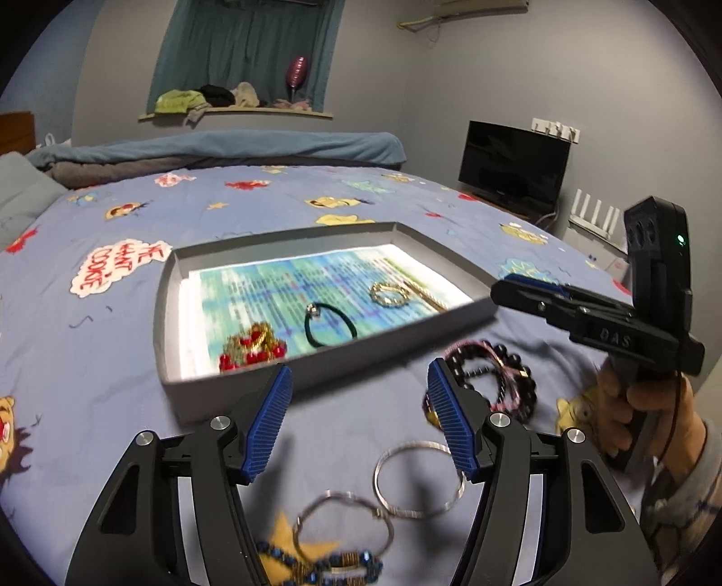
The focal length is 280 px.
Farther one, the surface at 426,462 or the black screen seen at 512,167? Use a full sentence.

In this photo, of the surface at 426,462 and the black screen seen at 512,167, the more distant one is the black screen seen at 512,167.

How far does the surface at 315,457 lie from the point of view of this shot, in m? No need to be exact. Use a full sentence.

The photo places the surface at 315,457 at a depth of 0.13 meters.

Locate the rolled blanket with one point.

217,149

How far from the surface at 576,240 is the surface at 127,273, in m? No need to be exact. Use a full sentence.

Going straight from the surface at 127,273 to the surface at 576,240 covers 1.56 meters.

